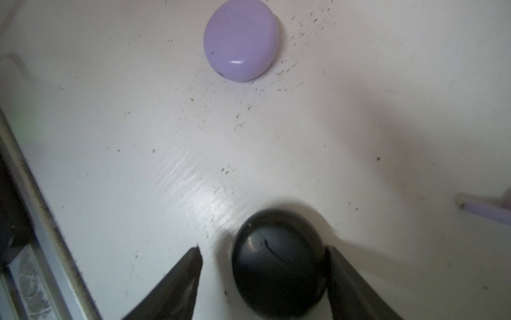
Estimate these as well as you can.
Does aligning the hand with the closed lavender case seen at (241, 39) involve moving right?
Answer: No.
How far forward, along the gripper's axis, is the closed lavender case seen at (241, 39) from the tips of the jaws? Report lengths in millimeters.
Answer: 64 mm.
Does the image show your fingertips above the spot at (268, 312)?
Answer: Yes.
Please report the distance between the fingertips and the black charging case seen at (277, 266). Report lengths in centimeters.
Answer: 1.2 cm.
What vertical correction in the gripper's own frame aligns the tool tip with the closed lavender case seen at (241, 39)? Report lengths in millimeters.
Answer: Up: 97 mm.
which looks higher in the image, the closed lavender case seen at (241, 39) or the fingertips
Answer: The closed lavender case seen at (241, 39).
